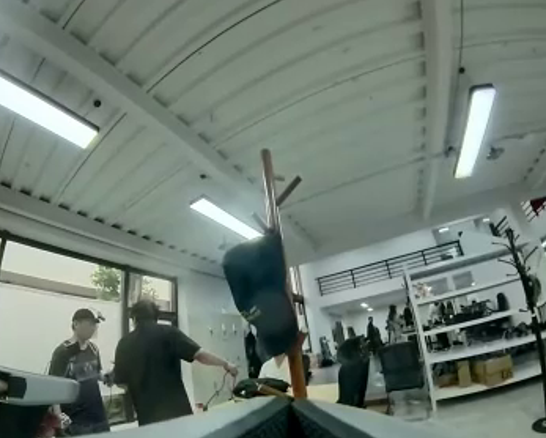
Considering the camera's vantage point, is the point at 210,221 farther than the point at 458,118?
Yes

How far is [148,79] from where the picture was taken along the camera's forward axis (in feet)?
4.937

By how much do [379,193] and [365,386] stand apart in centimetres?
239.4

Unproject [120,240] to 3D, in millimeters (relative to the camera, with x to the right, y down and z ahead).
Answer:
(-1987, 193, 2860)

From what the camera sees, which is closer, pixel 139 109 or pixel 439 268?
pixel 139 109

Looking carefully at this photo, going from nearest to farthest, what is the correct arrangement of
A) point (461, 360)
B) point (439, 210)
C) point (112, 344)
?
point (461, 360), point (112, 344), point (439, 210)

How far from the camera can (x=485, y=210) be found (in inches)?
116.11

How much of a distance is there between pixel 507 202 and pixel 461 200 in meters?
0.763

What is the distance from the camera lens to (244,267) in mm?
467

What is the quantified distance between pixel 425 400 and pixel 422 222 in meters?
2.683

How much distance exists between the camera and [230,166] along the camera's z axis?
7.541ft

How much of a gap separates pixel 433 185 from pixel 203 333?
3.660 m

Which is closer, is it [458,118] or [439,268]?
[458,118]

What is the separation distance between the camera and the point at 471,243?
5503mm

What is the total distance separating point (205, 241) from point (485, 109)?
3603 millimetres

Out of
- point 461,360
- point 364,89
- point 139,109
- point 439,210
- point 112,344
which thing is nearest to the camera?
point 139,109

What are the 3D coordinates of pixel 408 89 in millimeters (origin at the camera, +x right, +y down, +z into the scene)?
(1043, -1102, 1721)

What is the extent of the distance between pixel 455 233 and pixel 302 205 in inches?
225.54

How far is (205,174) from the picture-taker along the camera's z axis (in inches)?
94.01

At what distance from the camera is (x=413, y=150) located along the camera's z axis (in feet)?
7.636

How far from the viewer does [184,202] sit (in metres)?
2.712

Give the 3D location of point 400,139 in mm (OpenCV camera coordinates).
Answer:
(1226, -837, 2194)

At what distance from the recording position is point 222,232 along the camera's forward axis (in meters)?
3.429
